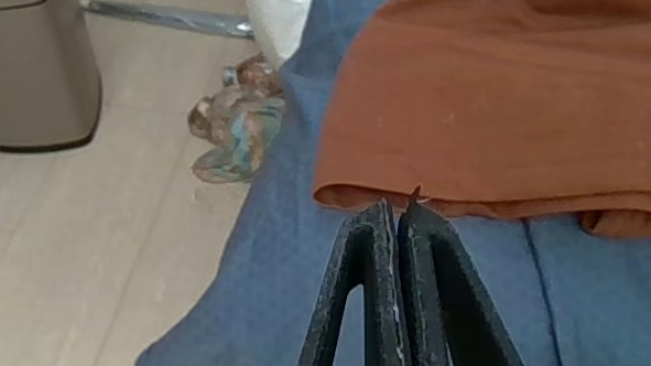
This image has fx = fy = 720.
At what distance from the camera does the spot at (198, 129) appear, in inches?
51 in

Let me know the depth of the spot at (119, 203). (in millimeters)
1212 mm

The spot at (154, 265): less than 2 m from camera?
Yes

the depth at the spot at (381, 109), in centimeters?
38 cm

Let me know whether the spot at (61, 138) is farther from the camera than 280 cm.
No

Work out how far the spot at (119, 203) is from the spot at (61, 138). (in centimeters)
16 cm

